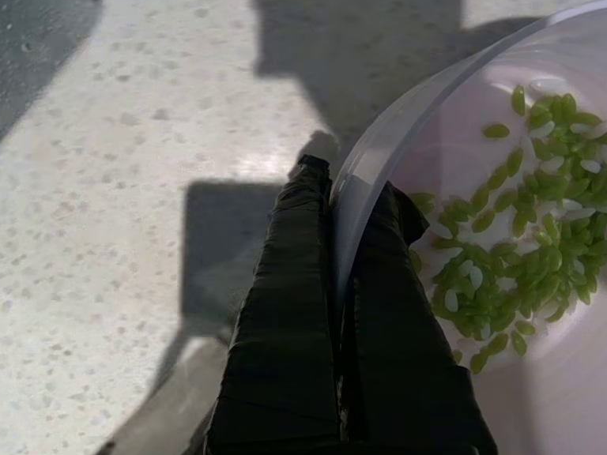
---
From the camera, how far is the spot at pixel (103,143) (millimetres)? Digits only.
169

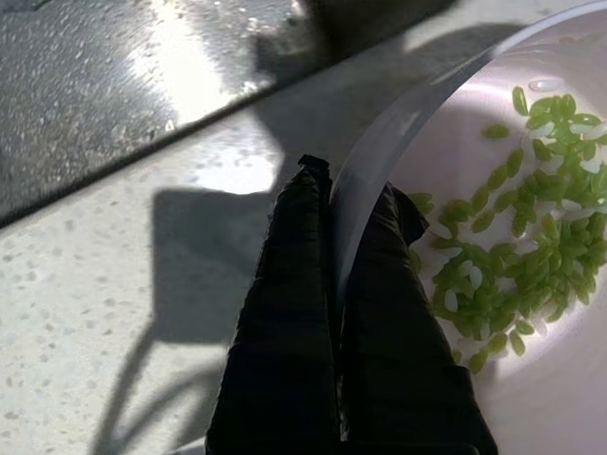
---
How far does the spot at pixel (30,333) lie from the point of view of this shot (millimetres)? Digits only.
176

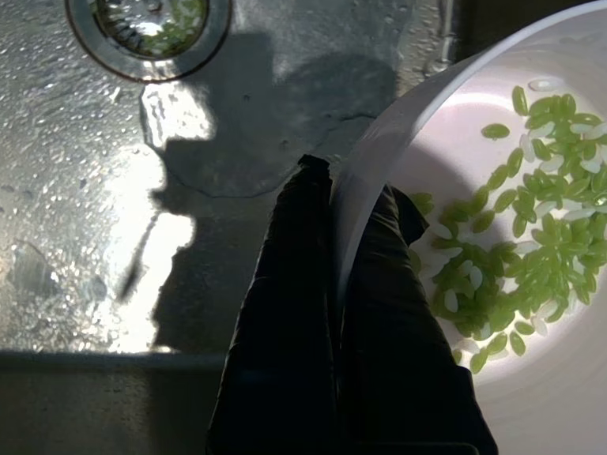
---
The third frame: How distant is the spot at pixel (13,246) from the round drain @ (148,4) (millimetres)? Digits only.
206

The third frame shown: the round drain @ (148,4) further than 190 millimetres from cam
Yes

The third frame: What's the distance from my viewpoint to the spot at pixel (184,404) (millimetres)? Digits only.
395

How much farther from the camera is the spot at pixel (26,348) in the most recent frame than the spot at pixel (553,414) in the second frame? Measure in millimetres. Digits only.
225

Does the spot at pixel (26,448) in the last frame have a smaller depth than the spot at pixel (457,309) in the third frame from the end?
No

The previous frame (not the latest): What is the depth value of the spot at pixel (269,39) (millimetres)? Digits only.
376

